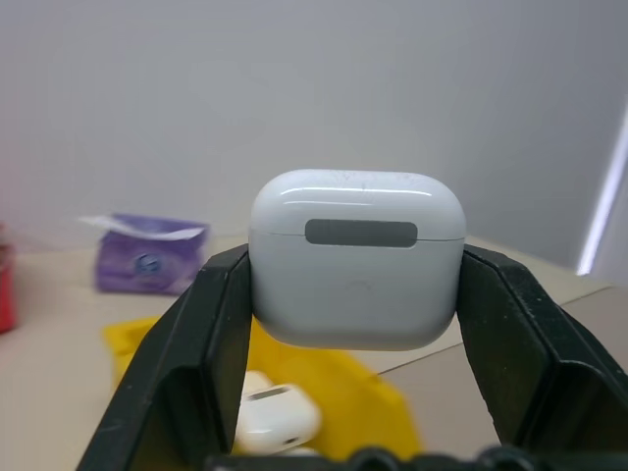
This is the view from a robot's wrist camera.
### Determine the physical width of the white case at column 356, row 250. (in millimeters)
Approximately 47 millimeters.

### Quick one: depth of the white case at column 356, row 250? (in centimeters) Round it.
Approximately 8 centimeters.

